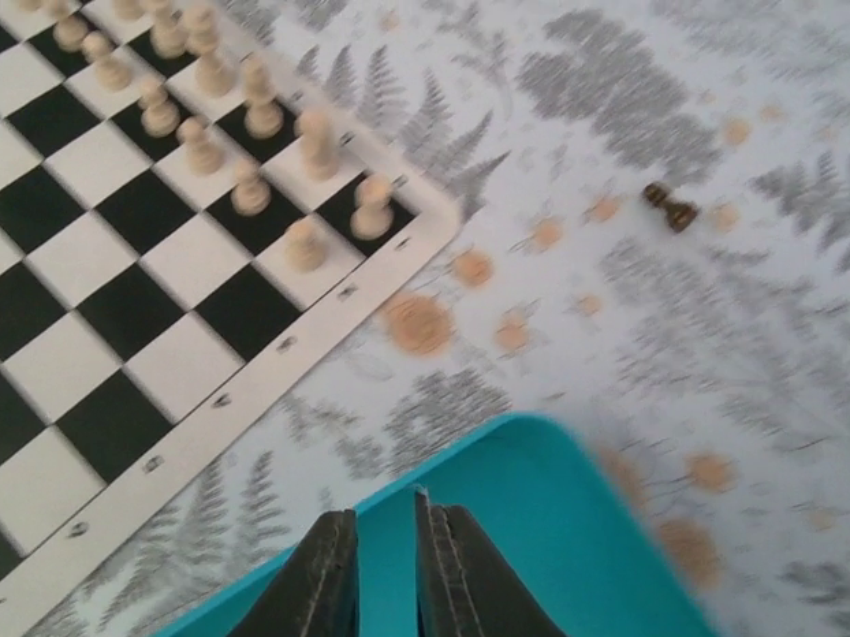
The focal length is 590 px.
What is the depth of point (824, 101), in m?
0.333
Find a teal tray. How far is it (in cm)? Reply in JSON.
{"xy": [515, 470], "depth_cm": 24.7}
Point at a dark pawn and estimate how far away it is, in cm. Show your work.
Position in the image: (681, 212)
Endpoints: (649, 183), (689, 223)
Size in pixels = sqrt((689 - 649)^2 + (223 - 183)^2) = 57 px
Actual size: about 2.9 cm
Distance = focal length * actual size / size in pixels = 590 * 2.9 / 57 = 30.0 cm
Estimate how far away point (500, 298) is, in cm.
27.8
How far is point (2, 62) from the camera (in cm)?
30.9
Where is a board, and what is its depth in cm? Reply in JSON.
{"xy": [69, 321], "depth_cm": 26.0}
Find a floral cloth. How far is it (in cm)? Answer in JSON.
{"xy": [741, 347], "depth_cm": 27.6}
